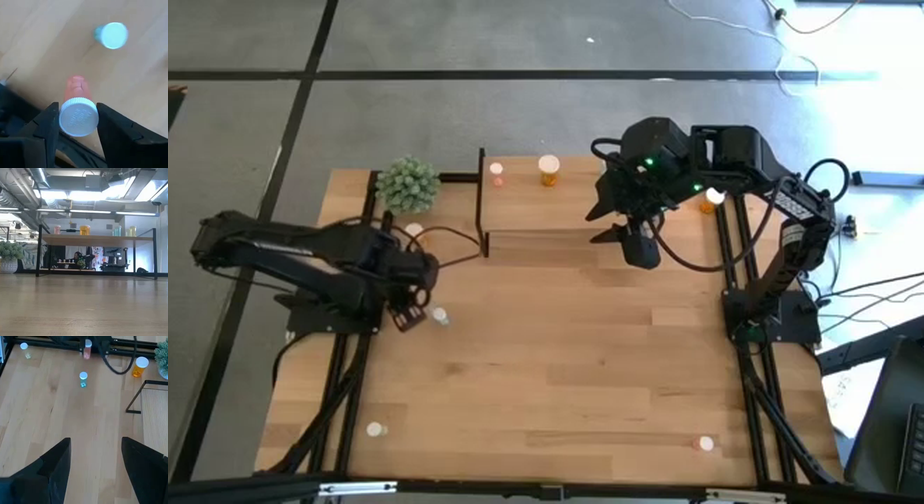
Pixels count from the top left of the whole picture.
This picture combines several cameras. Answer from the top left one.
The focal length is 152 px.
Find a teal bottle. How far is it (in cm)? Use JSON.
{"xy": [111, 36], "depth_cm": 15.5}
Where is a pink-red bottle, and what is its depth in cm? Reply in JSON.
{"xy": [77, 112], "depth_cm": 9.3}
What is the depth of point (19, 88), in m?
0.245
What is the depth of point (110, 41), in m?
0.156
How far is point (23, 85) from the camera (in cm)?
24.4
